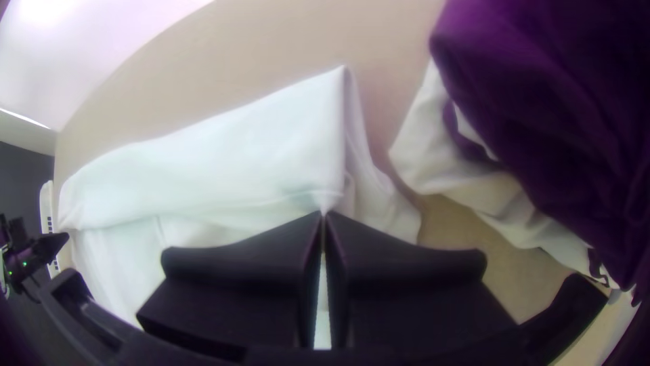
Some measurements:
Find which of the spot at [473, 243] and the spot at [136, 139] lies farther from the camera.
spot at [136, 139]

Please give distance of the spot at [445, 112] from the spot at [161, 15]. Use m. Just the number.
0.414

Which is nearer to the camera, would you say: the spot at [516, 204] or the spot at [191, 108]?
spot at [516, 204]

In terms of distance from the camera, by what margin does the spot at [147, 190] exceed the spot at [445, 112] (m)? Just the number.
0.053

